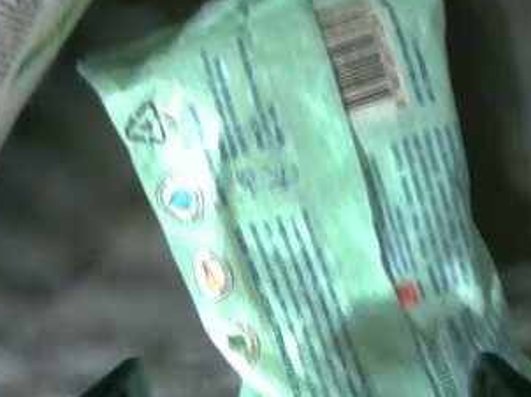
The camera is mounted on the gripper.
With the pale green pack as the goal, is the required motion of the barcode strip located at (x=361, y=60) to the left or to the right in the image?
left
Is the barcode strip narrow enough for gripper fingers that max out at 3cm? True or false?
true
